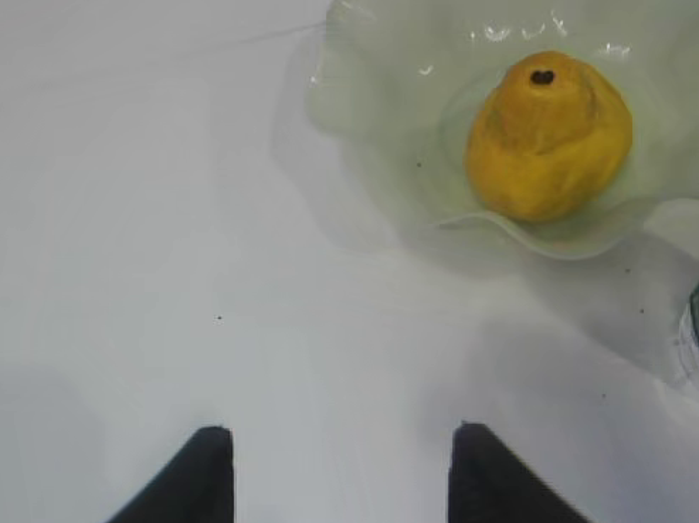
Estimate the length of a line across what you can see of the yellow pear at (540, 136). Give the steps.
Physical span ≈ 6.7 cm
Edges: (488, 96), (605, 187)
Apparent span = √((605 - 488)² + (187 - 96)²) = 148 px
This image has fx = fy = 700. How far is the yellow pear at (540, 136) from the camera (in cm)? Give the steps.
Depth = focal length · physical span / apparent span = 700 · 6.7 / 148 = 31.7 cm
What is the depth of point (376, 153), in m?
0.34
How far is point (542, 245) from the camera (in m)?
0.29
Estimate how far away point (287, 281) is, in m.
0.35
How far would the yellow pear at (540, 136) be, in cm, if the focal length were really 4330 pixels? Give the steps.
Depth = focal length · physical span / apparent span = 4330 · 6.7 / 148 = 196.0 cm
